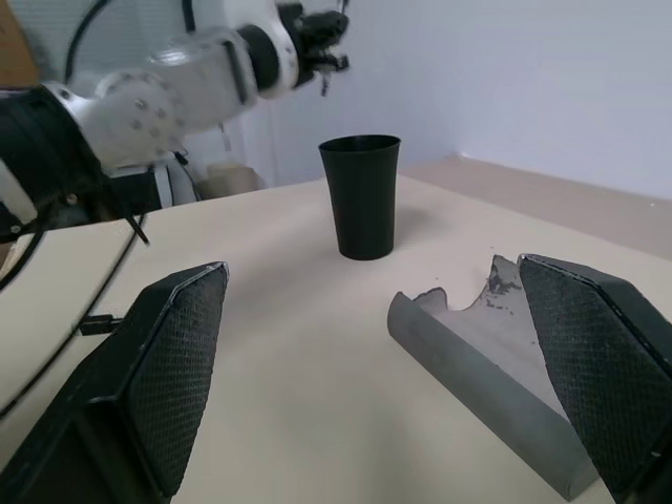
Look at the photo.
### The point at (165, 341) vs the point at (45, 190): is the first one nearer the camera? Return a boolean.
True

### Need depth of the point at (226, 105) from the camera. Answer in centimetres. Write numbers in words.
Twenty-eight centimetres.

### What's the range from the camera to the point at (208, 57)? Answer in centimetres. Write numbers in words.
Twenty-six centimetres.

### how far away is the point at (226, 105) from the point at (300, 39)
Answer in centimetres. Write numbers in words.
Nine centimetres.

### Can you see whether the point at (300, 39) or the point at (384, 384) is farther from the camera?
The point at (300, 39).

### what is distance between the point at (208, 57) and the point at (165, 341)
Answer in centimetres. Write numbers in words.
Twenty-five centimetres.

### Depth estimate for the point at (627, 402), please. Answer in centimetres. Write numbers in words.
Six centimetres.

